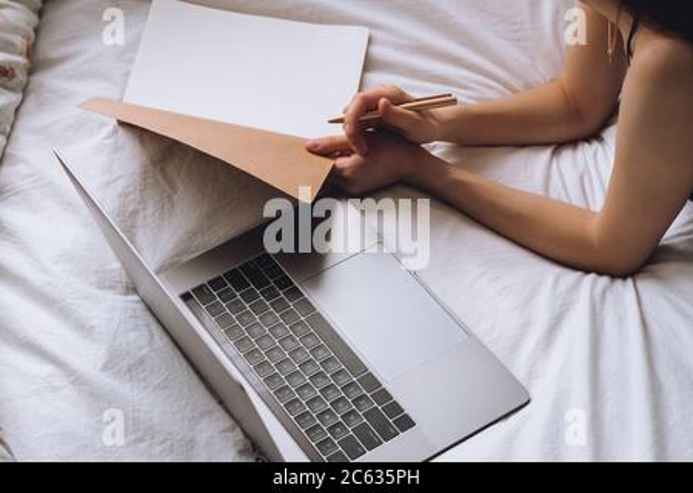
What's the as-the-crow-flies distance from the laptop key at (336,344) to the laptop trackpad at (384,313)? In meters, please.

approx. 0.06 meters

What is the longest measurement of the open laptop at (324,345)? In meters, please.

approx. 0.54 meters

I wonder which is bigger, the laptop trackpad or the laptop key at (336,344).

the laptop trackpad

